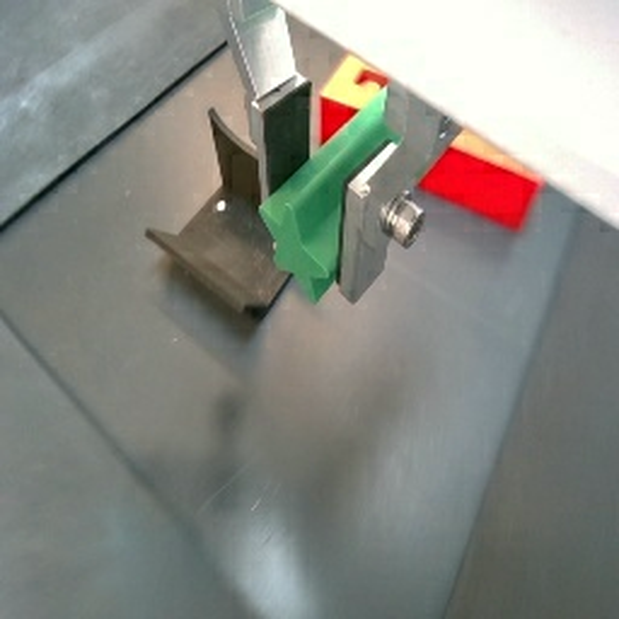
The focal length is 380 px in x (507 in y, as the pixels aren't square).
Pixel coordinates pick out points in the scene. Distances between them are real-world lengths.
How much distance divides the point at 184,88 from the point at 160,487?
0.407m

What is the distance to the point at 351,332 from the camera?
1.094ft

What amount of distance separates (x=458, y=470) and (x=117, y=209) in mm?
389

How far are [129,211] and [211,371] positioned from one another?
0.188 m

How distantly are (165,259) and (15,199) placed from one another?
7.42 inches

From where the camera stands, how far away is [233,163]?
381mm

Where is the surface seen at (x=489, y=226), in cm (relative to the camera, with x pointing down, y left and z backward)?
(-6.4, -19.1, -38.2)

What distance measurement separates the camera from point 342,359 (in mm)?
323

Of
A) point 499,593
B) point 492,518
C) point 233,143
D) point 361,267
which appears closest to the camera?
point 361,267

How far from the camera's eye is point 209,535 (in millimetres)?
265

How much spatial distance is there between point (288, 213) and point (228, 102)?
0.415 meters

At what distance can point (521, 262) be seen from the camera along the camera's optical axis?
36.0 cm

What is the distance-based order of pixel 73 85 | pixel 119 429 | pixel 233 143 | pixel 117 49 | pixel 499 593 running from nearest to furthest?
pixel 499 593 < pixel 119 429 < pixel 233 143 < pixel 73 85 < pixel 117 49

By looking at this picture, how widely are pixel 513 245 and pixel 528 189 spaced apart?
43 mm

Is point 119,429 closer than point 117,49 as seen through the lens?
Yes

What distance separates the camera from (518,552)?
22.3 cm

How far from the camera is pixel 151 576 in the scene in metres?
0.225

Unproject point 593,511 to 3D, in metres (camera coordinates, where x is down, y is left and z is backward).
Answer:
(0.093, -0.178, -0.229)

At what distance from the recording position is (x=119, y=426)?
0.995ft

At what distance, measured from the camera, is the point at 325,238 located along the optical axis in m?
0.138

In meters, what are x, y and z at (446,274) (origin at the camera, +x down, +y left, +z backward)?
(-0.025, -0.137, -0.358)

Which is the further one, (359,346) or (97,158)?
(97,158)

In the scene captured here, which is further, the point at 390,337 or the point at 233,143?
the point at 233,143
